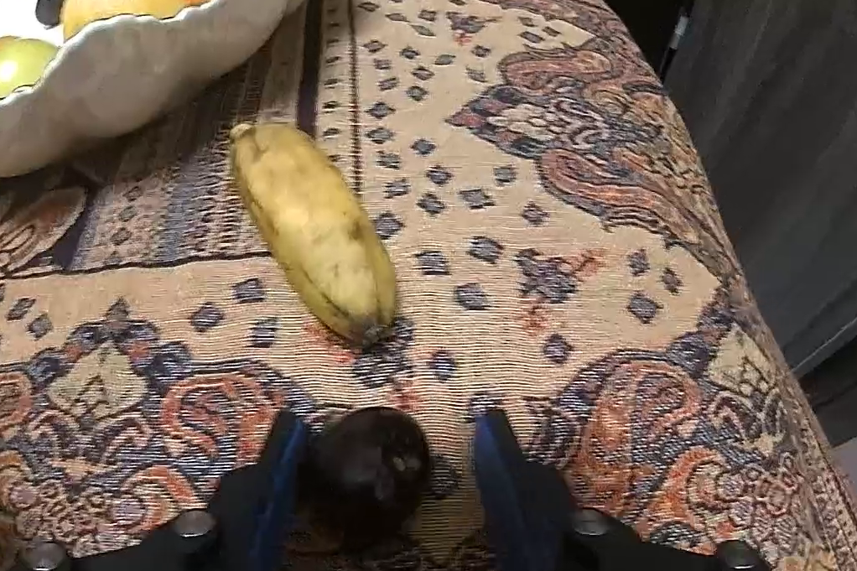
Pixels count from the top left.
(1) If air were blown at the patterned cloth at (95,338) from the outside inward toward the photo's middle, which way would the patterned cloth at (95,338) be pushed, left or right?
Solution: Right
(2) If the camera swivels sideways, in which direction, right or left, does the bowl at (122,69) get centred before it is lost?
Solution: Left
